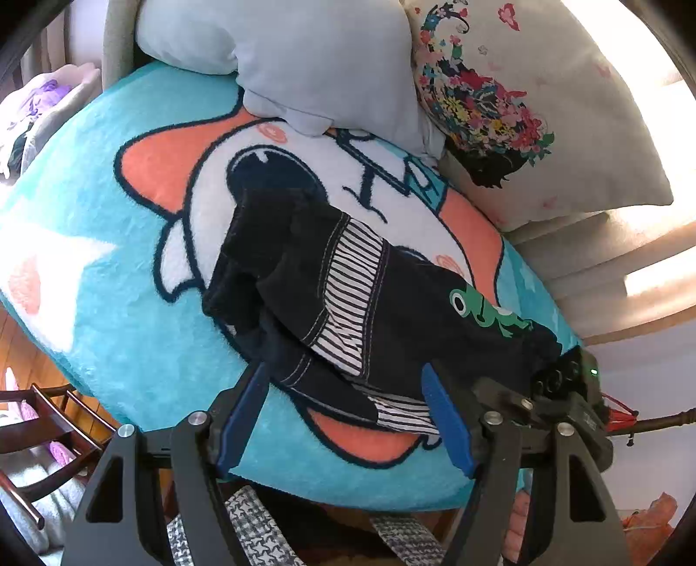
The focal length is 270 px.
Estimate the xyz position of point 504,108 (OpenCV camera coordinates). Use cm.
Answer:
(14.7, -17.1, 17.3)

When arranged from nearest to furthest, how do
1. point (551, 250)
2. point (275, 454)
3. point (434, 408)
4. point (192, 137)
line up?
point (434, 408) < point (275, 454) < point (192, 137) < point (551, 250)

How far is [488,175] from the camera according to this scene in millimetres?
261

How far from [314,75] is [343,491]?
0.363 m

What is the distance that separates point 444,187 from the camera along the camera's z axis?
1.040ft

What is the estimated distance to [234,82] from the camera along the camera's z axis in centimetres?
21.6

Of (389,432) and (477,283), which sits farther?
(477,283)

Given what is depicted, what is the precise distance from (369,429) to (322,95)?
0.305 metres

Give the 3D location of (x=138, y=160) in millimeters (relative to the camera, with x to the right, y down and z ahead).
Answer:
(-177, -112, 155)

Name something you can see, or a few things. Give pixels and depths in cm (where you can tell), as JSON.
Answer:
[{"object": "dark wooden chair", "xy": [48, 427]}, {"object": "floral pillow", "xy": [522, 109], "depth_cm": 16.1}, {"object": "beige sofa", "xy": [609, 270]}, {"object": "pale blue cushion", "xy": [305, 61]}, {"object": "teal cartoon blanket", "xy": [131, 331], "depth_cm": 13.5}]

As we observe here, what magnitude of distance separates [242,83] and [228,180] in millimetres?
130

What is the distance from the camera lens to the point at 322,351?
0.171 meters

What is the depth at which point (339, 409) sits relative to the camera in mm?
176

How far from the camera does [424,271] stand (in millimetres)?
243

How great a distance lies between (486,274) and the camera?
319 mm

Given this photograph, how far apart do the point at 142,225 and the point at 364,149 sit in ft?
0.776

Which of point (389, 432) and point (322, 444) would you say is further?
point (389, 432)

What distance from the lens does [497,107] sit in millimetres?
177
